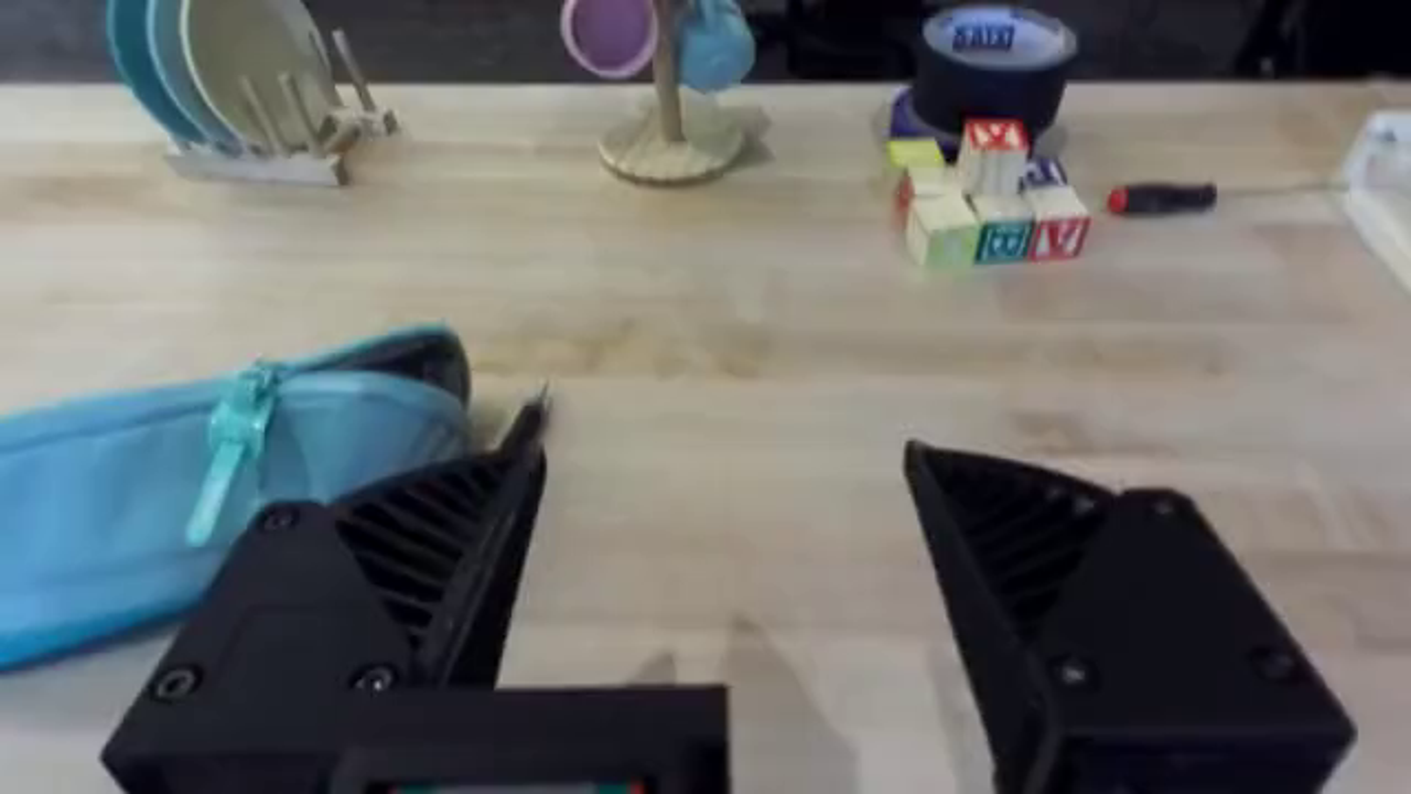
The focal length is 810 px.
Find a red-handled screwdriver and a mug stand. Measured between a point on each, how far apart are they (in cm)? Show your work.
Red-handled screwdriver: pixel (1191, 197), depth ~ 47.9 cm
Mug stand: pixel (662, 100), depth ~ 52.7 cm
Gap across the image ~ 32.6 cm
Depth gap = 52.7 - 47.9 = 4.8 cm
Distance = sqrt(gap across the image**2 + depth gap**2) = sqrt(32.6**2 + 4.8**2) = 33.0 cm
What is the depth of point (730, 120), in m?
0.564
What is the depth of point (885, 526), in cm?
34.2
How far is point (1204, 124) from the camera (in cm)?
56.0
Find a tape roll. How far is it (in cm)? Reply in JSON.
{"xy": [993, 65], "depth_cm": 47.0}
